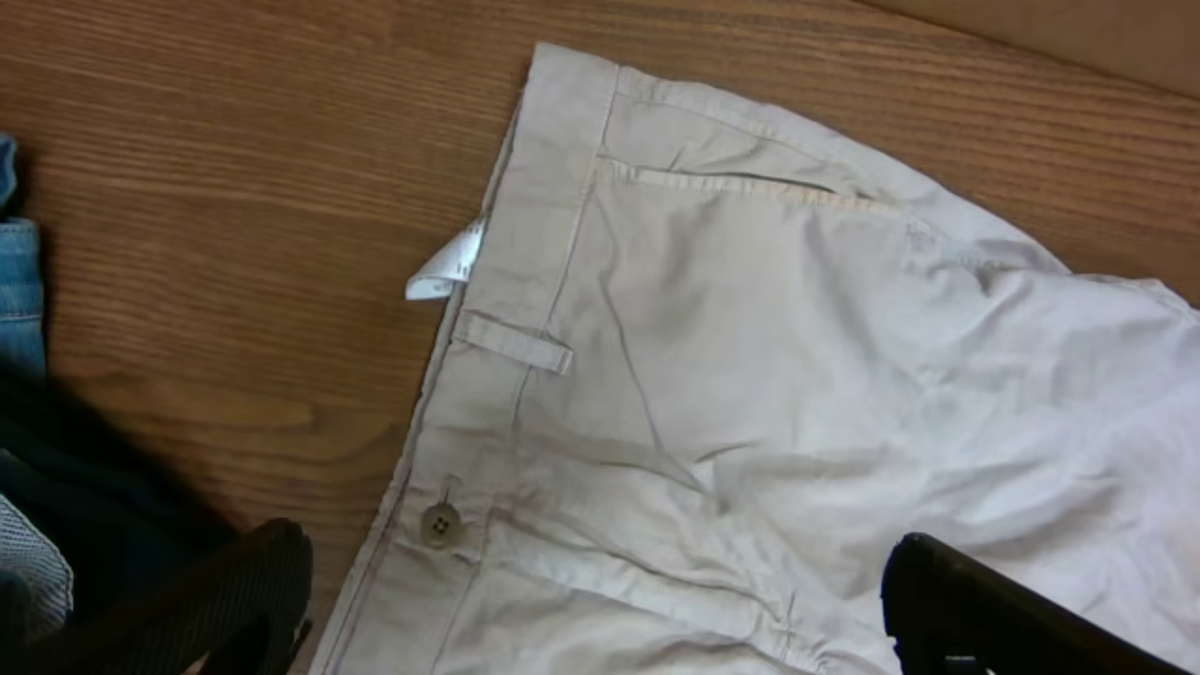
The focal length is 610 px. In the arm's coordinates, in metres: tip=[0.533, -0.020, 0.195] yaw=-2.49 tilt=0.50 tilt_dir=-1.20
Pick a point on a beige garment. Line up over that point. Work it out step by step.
Beige garment: pixel (777, 368)
Where the gripper would land: (539, 418)
Error right in the picture ~ 0.117 m
Error up in the picture ~ 0.024 m
Picture right, in the arm's axes = (cos(yaw), sin(yaw)) = (cos(-2.49), sin(-2.49)) = (-0.795, -0.606)
Picture up, in the arm's axes = (-sin(yaw), cos(yaw)) = (0.606, -0.795)
Move = error right * picture right + error up * picture up = 0.117 * (-0.795, -0.606) + 0.024 * (0.606, -0.795) = (-0.078, -0.090) m
Target = tip + move = (0.533, -0.020) + (-0.078, -0.090) = (0.455, -0.110) m
Distance to move = sqrt((-0.078)**2 + (-0.090)**2) = 0.119 m
Lined up to begin with (within 0.02 m)? 0.119 >= 0.02, so no
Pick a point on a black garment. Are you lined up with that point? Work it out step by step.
Black garment: pixel (126, 524)
Where the gripper would land: (539, 418)
Error right in the picture ~ -0.169 m
Error up in the picture ~ -0.040 m
Picture right, in the arm's axes = (cos(yaw), sin(yaw)) = (cos(-2.49), sin(-2.49)) = (-0.795, -0.606)
Picture up, in the arm's axes = (-sin(yaw), cos(yaw)) = (0.606, -0.795)
Move = error right * picture right + error up * picture up = -0.169 * (-0.795, -0.606) + (-0.040) * (0.606, -0.795) = (0.110, 0.134) m
Target = tip + move = (0.533, -0.020) + (0.110, 0.134) = (0.643, 0.114) m
Distance to move = sqrt(0.110**2 + 0.134**2) = 0.173 m
Lined up (within 0.02 m)? 0.173 >= 0.02, so no
